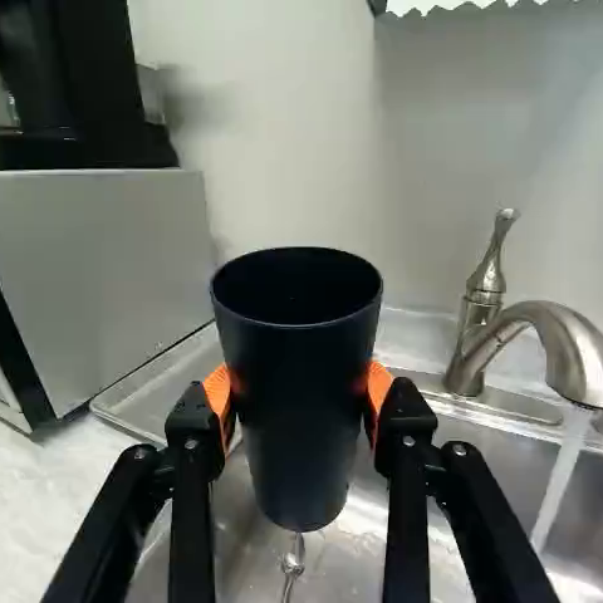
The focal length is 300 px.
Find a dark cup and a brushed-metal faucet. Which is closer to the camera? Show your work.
Dark cup: at (298, 308), depth ≈ 18.4 cm
Brushed-metal faucet: at (588, 373), depth ≈ 20.5 cm
Depths: 18.4 < 20.5
Closer: dark cup
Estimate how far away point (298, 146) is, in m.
0.51
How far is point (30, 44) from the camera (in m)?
0.33
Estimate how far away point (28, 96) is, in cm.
35.9
